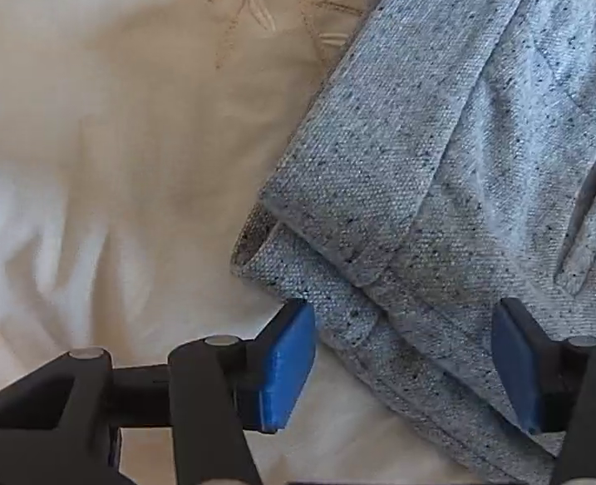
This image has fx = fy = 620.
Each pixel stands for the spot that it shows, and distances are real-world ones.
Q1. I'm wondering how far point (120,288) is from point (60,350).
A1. 0.030 metres

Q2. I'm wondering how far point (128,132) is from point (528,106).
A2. 0.142 metres

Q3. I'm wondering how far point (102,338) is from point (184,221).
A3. 0.048 metres

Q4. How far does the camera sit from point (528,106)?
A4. 0.209 metres

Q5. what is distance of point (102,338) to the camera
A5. 0.197 metres

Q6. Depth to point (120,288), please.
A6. 0.200 metres

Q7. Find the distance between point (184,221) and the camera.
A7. 0.206 metres

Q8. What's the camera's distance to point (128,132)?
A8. 0.203 metres

